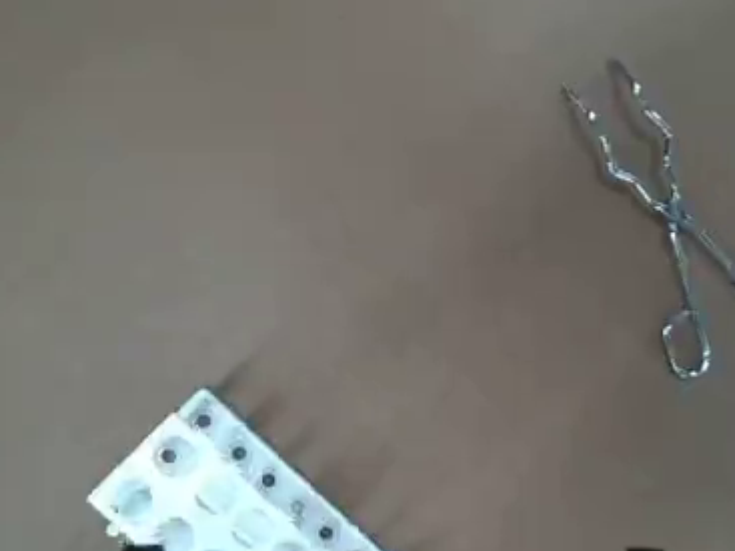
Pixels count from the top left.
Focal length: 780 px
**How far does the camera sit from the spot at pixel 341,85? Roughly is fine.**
21 inches.

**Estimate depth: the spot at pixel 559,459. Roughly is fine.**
22 inches.

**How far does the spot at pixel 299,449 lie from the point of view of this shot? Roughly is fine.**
22 inches.

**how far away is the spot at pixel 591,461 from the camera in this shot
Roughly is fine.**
22 inches.

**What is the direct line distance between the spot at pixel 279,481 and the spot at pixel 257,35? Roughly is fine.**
12 inches.

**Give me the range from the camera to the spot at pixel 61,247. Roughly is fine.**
21 inches.

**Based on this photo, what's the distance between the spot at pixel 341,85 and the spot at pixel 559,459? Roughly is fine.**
12 inches.

